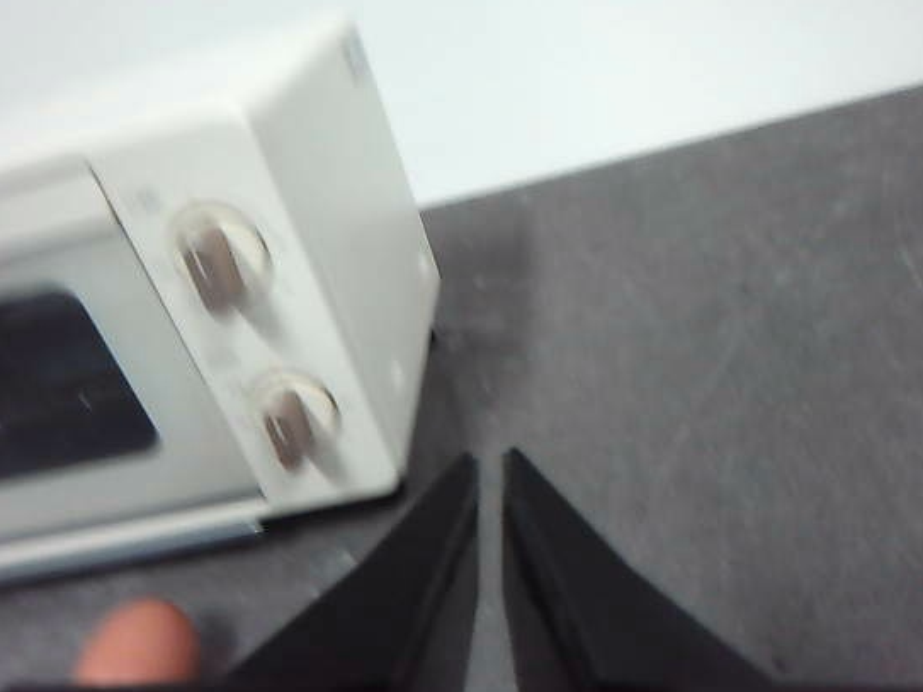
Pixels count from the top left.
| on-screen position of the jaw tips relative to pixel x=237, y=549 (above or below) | Above. |
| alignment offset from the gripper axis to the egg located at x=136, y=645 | 0.135 m to the left, 0.163 m down. |
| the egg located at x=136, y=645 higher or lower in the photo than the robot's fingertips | Lower. |
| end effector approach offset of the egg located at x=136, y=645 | 0.123 m. |
